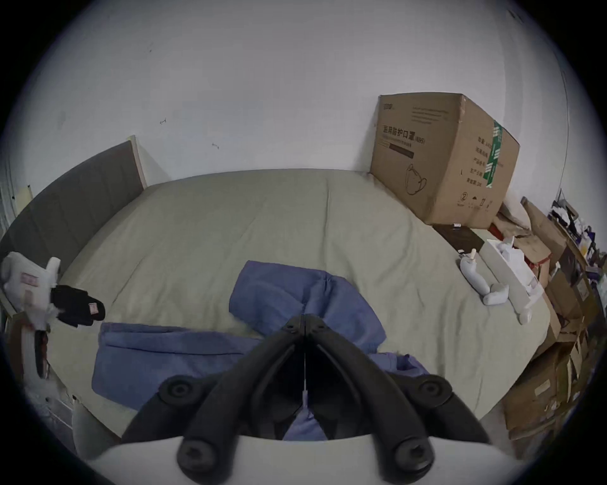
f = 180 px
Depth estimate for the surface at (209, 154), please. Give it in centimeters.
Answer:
That's 86.1 cm.
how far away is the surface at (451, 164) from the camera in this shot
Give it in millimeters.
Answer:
It's roughly 415 mm from the lens.
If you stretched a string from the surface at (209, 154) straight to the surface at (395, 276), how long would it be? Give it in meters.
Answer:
The distance is about 1.072 m.
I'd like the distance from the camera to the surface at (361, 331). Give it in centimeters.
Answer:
25.4 cm.
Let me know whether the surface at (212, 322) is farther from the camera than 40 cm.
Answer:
no
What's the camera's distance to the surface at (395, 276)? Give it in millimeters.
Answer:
361 mm.
